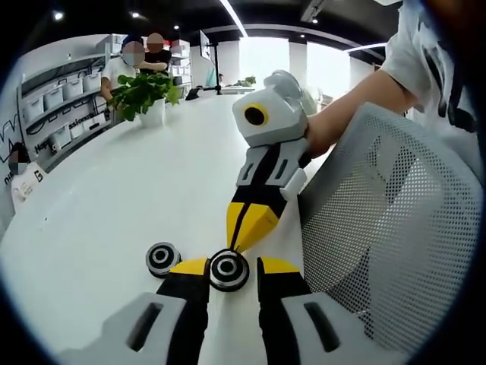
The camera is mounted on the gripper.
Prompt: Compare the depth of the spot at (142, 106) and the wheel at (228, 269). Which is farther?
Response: The spot at (142, 106) is more distant.

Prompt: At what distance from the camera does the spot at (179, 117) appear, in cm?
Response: I'd estimate 75.4 centimetres.

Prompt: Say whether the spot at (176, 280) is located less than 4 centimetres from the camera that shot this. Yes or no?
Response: no

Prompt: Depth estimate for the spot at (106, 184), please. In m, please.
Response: Looks like 0.296 metres.

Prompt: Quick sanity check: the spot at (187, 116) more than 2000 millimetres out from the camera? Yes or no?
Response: no

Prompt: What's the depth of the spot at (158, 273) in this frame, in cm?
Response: Estimated at 13.7 centimetres.

